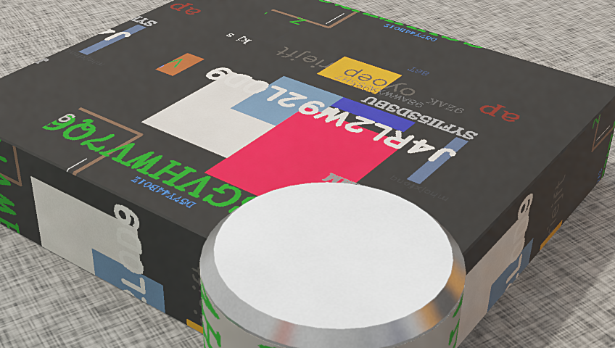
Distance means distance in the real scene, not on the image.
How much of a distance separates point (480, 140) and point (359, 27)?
0.426 feet

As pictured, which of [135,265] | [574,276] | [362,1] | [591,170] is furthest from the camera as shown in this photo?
[362,1]

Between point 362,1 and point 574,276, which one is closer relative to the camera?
point 574,276

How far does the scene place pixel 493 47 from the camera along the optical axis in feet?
2.077

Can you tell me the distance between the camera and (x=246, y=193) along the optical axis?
1.273ft

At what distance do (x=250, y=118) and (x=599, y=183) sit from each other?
190mm

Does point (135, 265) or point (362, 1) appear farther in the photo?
point (362, 1)

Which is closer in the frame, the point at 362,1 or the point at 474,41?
the point at 474,41

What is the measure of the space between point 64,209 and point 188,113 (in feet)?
0.237

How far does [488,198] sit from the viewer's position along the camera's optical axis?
0.389 metres

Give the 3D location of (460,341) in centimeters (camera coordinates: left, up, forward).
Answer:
(-6.2, -6.8, 39.0)

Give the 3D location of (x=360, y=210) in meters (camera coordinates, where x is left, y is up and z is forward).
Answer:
(-0.015, -0.011, 0.280)

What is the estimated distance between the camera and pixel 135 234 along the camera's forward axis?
390mm

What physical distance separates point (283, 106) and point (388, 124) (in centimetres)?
5.1

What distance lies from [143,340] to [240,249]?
0.474ft

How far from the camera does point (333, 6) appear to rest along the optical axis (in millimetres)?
552

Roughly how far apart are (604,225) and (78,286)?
0.824 feet

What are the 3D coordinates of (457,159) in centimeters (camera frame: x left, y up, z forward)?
(-6.5, 0.6, 41.4)

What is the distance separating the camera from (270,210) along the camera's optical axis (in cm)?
27.9

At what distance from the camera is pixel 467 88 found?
47.0 centimetres

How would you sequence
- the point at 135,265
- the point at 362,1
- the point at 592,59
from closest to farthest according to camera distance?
1. the point at 135,265
2. the point at 592,59
3. the point at 362,1

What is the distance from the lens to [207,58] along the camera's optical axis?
0.491 m

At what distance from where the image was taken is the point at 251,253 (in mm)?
261
